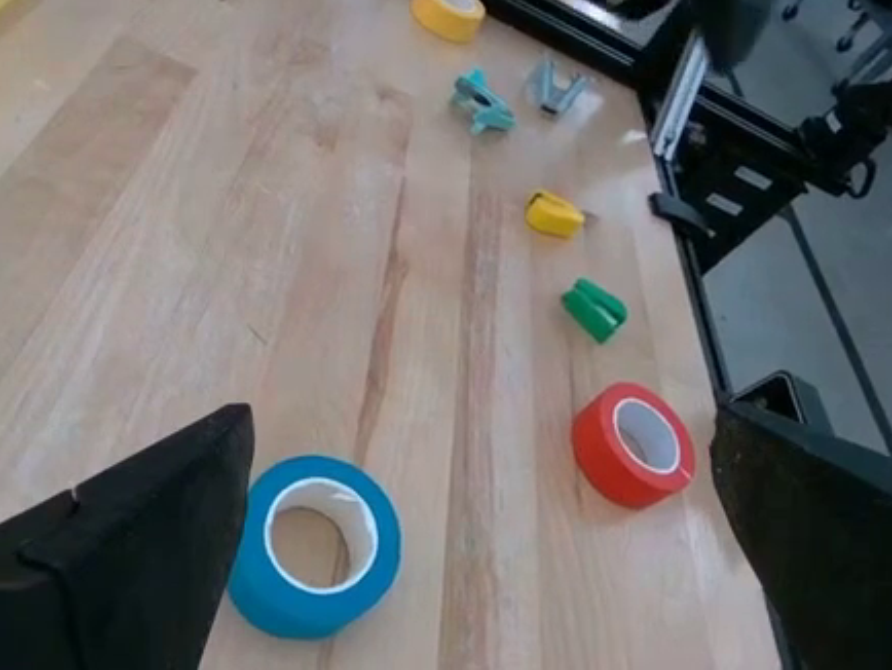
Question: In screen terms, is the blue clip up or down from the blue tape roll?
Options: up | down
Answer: up

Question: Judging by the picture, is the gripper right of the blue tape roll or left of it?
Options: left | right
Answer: right

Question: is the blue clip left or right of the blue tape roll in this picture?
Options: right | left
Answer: right

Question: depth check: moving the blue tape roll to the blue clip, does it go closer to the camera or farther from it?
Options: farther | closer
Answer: farther

